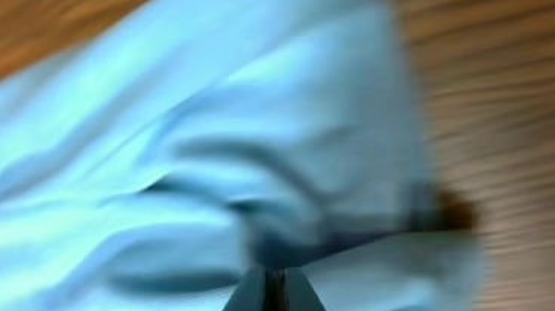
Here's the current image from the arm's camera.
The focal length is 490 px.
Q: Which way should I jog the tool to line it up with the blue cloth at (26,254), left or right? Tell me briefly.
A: From what I can see, left.
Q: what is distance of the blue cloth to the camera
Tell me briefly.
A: Somewhere near 21.6 centimeters.
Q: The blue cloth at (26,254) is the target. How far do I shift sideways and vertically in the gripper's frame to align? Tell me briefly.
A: Go 10.9 centimeters to the left and 7.5 centimeters down.
